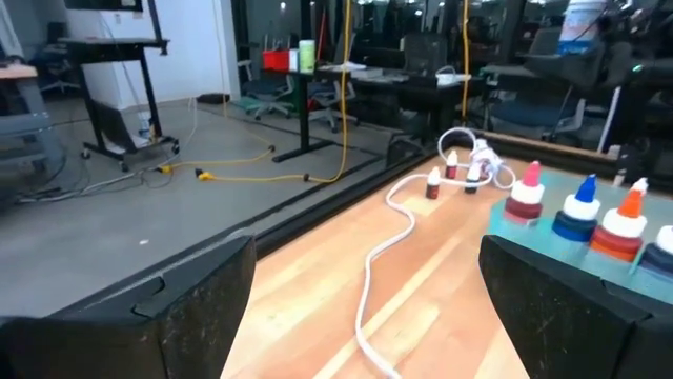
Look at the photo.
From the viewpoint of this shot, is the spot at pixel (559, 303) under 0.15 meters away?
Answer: yes
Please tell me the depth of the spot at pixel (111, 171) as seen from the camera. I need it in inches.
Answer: 103.4 inches
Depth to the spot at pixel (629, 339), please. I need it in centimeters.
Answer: 5.8 centimeters
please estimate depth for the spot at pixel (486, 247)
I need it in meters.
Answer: 0.104 meters
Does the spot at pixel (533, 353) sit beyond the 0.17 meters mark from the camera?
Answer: no
